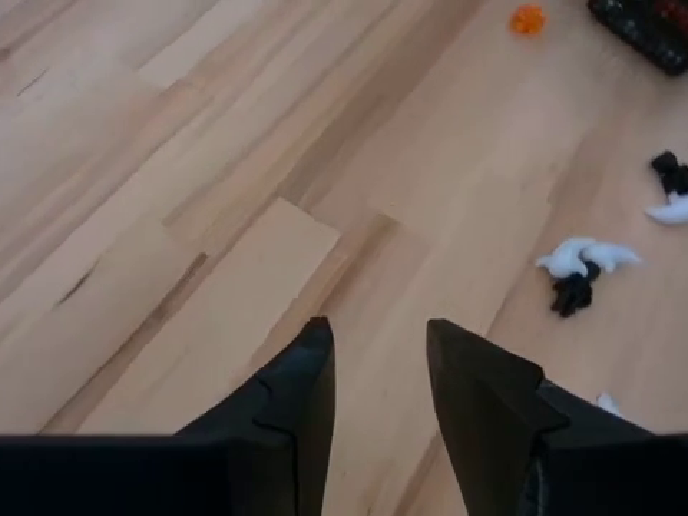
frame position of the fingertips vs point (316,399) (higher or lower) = higher
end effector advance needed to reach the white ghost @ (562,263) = 14.5 centimeters
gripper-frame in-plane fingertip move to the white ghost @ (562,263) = right by 10.9 centimeters, down by 3.2 centimeters
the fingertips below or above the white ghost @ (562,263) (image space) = below
